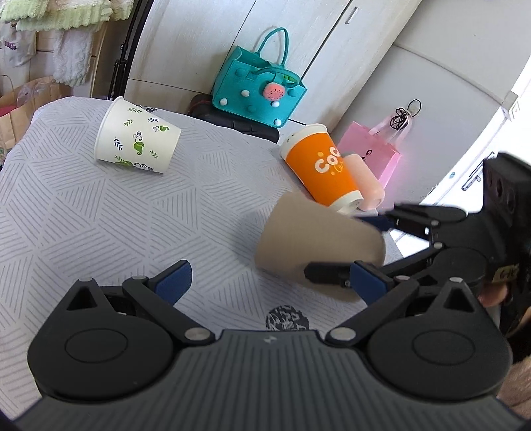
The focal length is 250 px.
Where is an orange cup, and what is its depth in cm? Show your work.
Location: (308, 152)
Opposite edges: (302, 183), (343, 161)
Apparent size = √((343 - 302)² + (183 - 161)²) = 47 px
Actual size ≈ 6.9 cm
Distance = focal length × actual size / apparent size = 250 × 6.9 / 47 = 36.7 cm
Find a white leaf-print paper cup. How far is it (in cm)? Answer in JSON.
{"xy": [133, 137], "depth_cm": 20.2}
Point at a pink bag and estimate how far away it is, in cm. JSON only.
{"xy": [382, 156], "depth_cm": 91.2}
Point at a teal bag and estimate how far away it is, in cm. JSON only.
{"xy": [255, 89], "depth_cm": 76.0}
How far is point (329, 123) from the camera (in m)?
1.24
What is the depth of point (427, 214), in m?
0.19
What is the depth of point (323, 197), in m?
0.34
